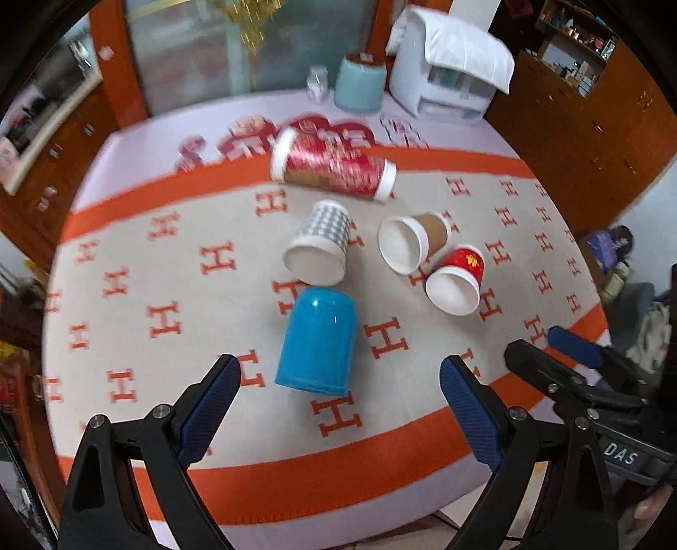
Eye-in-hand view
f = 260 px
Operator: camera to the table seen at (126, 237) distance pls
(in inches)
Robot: 12.5 in
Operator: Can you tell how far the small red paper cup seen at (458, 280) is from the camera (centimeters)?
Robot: 29.6 cm
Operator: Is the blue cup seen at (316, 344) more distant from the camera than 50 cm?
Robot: no
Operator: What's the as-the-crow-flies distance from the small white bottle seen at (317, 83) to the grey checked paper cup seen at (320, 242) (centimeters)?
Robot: 48.1 cm
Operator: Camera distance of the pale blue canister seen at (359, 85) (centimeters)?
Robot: 44.5 cm
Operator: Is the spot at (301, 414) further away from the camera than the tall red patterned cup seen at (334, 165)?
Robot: no
